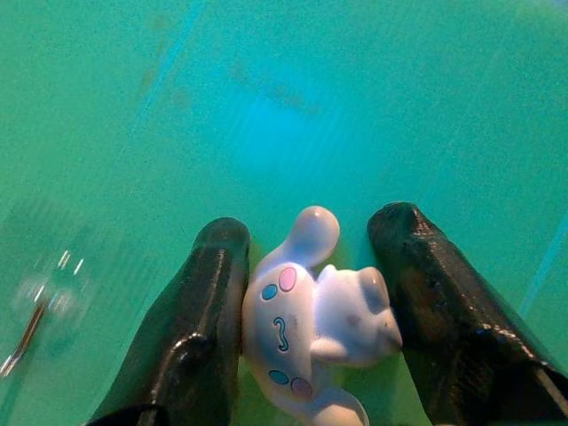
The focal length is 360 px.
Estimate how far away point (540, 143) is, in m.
0.107
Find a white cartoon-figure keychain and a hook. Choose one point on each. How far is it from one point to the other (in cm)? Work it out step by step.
White cartoon-figure keychain: at (311, 319), depth ≈ 8.0 cm
Hook: at (39, 306), depth ≈ 11.2 cm
Gap across the image ≈ 8.3 cm
Depth gap = 11.2 - 8.0 = 3.2 cm
Total distance = sqrt(gap across the image^2 + depth gap^2) = sqrt(8.3^2 + 3.2^2) = 8.9 cm
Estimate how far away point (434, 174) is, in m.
0.108
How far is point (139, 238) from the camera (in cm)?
11.2
